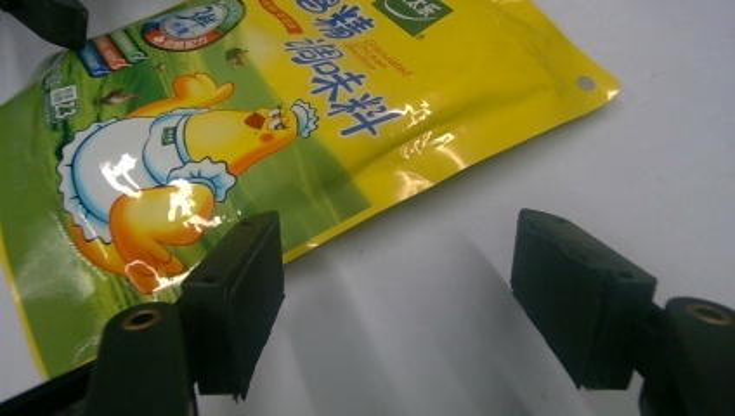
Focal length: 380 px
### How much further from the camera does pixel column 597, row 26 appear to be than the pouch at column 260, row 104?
Roughly 3.6 centimeters farther from the camera.

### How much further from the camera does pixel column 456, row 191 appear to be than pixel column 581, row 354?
Roughly 5.8 centimeters farther from the camera.

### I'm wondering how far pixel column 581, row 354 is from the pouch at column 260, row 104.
Estimated: 11.1 centimeters.

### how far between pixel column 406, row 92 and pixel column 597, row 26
My estimate is 10.0 centimeters.

